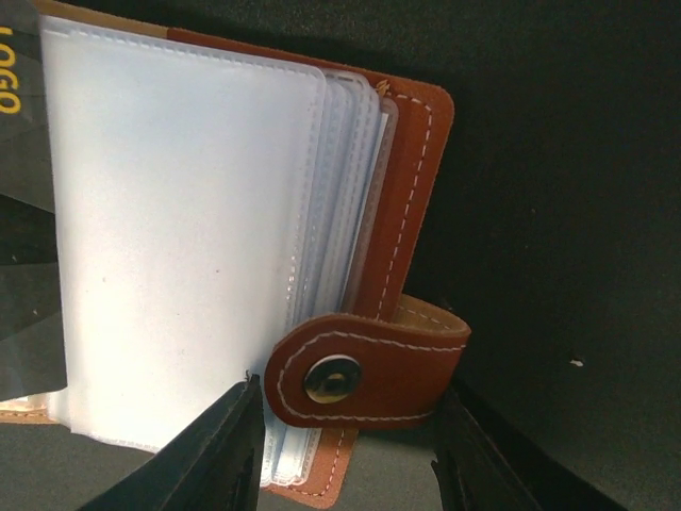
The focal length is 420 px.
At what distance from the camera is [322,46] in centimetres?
8.1

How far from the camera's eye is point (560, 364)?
0.089 meters

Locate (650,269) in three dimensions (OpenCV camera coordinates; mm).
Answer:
(61, 3, 80)

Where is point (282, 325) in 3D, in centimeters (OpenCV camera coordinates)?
(-1.1, 1.4, 8.5)

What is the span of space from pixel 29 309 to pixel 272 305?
0.050 metres

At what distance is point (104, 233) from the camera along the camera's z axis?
0.080m

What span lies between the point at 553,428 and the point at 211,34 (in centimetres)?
11.2

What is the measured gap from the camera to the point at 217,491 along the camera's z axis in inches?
2.57

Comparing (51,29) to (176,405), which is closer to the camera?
(51,29)

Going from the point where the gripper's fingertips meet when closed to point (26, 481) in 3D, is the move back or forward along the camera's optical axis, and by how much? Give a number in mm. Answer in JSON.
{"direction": "forward", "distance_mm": 35}

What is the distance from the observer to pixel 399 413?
8.1 cm

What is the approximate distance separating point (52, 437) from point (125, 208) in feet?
0.293

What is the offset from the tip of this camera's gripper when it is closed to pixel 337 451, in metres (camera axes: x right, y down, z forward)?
(-0.002, 0.013, 0.003)

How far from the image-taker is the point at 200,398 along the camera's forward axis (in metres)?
0.091

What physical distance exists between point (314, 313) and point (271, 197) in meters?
0.025

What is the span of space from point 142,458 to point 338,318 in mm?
88

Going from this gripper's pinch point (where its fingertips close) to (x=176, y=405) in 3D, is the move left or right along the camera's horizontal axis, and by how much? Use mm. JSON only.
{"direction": "left", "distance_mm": 39}

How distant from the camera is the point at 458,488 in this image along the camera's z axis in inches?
3.10

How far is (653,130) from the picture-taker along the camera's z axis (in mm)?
74

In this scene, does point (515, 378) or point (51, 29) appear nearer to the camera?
point (51, 29)

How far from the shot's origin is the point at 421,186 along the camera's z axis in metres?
0.078

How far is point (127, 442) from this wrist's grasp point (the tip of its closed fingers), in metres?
0.054

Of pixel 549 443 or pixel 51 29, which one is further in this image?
pixel 549 443

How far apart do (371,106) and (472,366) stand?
6.0 centimetres

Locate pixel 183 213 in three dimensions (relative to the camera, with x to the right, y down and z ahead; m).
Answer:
(-0.029, -0.008, 0.079)
